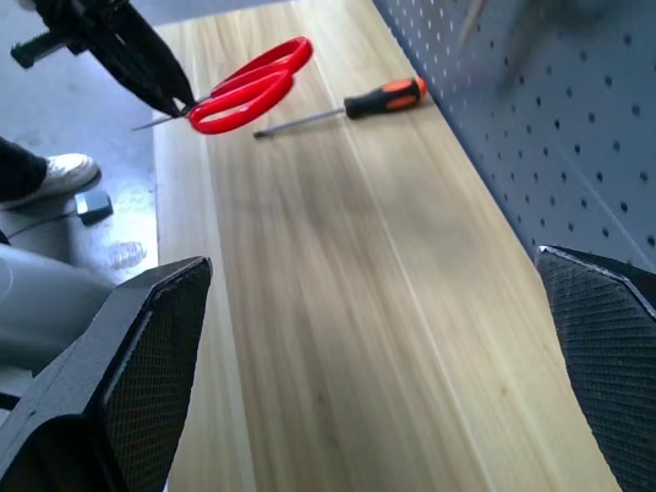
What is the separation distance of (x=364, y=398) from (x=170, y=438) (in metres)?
0.26

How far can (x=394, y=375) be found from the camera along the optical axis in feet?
1.08

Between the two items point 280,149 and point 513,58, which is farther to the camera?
point 280,149

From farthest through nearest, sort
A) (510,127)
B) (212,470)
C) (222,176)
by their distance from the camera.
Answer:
(222,176) → (510,127) → (212,470)

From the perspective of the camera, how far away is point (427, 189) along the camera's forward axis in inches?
16.54

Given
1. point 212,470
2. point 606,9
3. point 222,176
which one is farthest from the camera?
point 222,176

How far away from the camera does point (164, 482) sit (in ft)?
0.25

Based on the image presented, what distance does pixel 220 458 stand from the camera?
1.002 ft

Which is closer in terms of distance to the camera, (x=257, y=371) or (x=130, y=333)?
(x=130, y=333)

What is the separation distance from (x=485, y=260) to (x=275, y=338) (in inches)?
6.72

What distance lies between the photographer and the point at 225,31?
589 millimetres

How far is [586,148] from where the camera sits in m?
0.28

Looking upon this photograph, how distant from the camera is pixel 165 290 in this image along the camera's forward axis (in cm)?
7.9

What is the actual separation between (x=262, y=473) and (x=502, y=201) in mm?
280

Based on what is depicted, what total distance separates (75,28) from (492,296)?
34.1 cm

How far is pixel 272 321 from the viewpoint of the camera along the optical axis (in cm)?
35.8

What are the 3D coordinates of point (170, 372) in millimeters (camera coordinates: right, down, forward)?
(-25, 20, 78)

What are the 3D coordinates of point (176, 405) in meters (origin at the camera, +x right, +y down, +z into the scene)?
(-0.025, 0.027, 0.081)

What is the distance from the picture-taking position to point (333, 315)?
35.7 cm

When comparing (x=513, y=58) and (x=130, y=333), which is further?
(x=513, y=58)

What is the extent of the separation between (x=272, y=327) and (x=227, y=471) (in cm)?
10.0

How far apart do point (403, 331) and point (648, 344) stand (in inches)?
11.07

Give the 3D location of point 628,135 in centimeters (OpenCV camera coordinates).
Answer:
(15.6, -5.7, 24.5)
